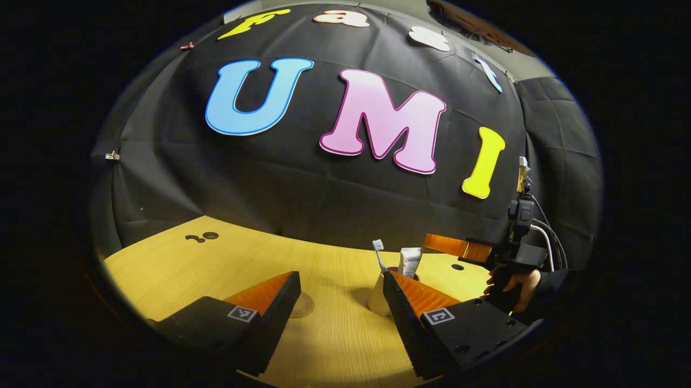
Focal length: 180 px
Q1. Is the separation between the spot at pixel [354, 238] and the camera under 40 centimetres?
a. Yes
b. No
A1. b.

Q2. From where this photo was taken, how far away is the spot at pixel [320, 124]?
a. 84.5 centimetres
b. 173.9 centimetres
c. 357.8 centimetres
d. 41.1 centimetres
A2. d.

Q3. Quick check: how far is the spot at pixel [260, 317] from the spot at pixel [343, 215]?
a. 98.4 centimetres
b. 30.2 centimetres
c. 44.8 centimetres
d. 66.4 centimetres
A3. c.

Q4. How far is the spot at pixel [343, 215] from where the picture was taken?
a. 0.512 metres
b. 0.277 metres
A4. a.

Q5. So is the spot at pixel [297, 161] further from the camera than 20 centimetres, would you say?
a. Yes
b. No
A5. a.

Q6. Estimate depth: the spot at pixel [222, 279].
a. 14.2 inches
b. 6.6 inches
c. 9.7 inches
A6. c.

